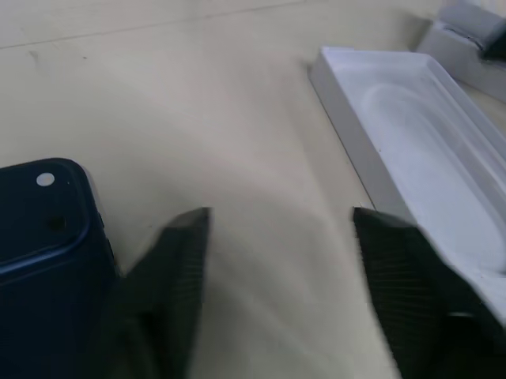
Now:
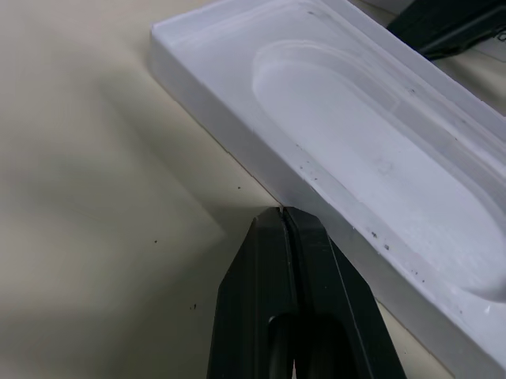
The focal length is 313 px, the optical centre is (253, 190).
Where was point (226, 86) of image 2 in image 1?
[349, 107]
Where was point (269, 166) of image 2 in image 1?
[374, 154]
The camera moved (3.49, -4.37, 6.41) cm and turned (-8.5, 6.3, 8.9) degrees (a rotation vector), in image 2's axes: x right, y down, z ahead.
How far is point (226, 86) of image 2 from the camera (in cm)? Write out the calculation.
In image 1: (349, 107)
Lens distortion: small
With the camera's turn undone = (349, 107) rotated by (8.5, -6.3, -8.9) degrees = (299, 46)
Disparity in x = 299 - 226 = 73 px
Pixels from centre = 299 - 253 = 46 px
Depth = (focal length * move right - pixels from centre * move ahead) / disparity = (313 * 3.49 - 46 * 6.41) / 73 = (1092.37 - 294.86) / 73 = 797.51 / 73 = 10.9 cm
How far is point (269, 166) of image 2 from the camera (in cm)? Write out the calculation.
In image 1: (374, 154)
Lens distortion: small
With the camera's turn undone = (374, 154) rotated by (8.5, -6.3, -8.9) degrees = (329, 92)
Disparity in y = 92 - 166 = -74 px
Pixels from centre = 92 - 190 = -98 px
Depth = (focal length * move down - pixels from centre * move ahead) / disparity = (313 * (-4.37) - (-98) * 6.41) / (-74) = (-1367.81 - (-628.18)) / (-74) = -739.63 / (-74) = 10.0 cm
